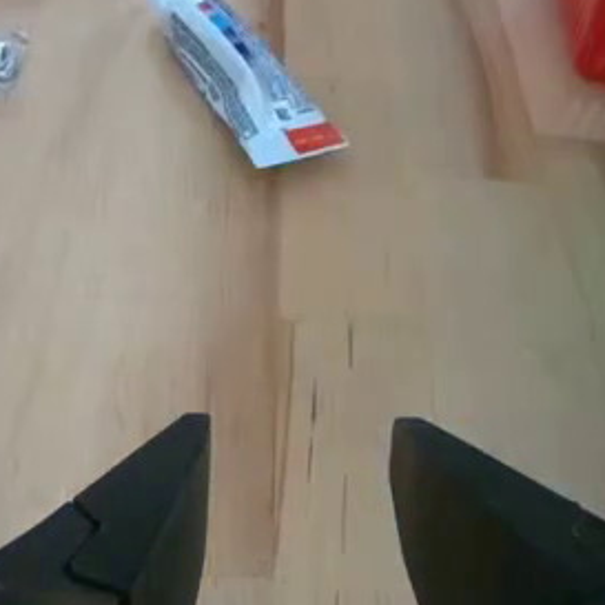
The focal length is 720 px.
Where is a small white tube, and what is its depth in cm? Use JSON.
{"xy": [280, 125], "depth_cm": 23.5}
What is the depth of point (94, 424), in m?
0.183
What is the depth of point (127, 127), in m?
0.245
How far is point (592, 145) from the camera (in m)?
0.261
